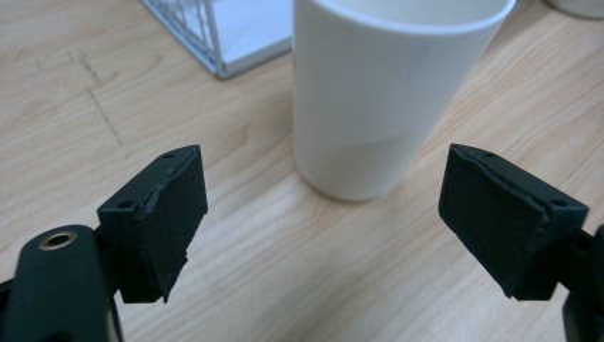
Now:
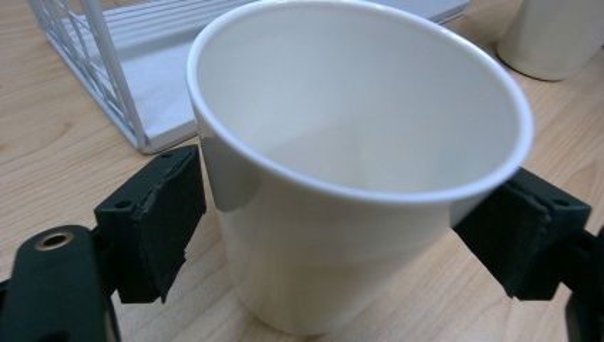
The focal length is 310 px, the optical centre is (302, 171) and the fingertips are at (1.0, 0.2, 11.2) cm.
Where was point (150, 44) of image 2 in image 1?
out of view
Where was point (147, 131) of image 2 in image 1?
[225, 58]
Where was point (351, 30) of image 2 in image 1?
out of view
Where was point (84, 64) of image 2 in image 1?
[168, 9]
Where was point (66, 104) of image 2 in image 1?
[155, 42]
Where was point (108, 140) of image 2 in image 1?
[192, 68]
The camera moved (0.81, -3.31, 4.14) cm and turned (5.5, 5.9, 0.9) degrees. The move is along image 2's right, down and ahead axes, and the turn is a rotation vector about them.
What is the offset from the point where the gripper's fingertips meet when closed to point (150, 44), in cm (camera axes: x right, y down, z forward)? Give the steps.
Same point in image 1: out of view, so can't triangulate
Depth ≈ 22.5 cm
Right of the camera = (x - centre x) * depth / focal length = (150 - 302) * 22.5 / 310 = -11.0 cm
Down from the camera = (y - centre y) * depth / focal length = (44 - 171) * 22.5 / 310 = -9.2 cm
Offset = (right, down, depth) - fingertips = (-11.0, -9.2, 22.5) - (1.0, 0.2, 11.2) = (-12.0, -9.4, 11.3) cm
Between the fingers? no
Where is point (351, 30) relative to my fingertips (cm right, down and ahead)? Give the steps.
Same point in image 1: out of view, so can't triangulate
Depth ≈ 10.2 cm
Right of the camera = (x - centre x) * depth / focal length = (351 - 302) * 10.2 / 310 = 1.6 cm
Down from the camera = (y - centre y) * depth / focal length = (30 - 171) * 10.2 / 310 = -4.6 cm
Offset = (right, down, depth) - fingertips = (1.6, -4.6, 10.2) - (1.0, 0.2, 11.2) = (0.6, -4.8, -1.0) cm
Between the fingers? no
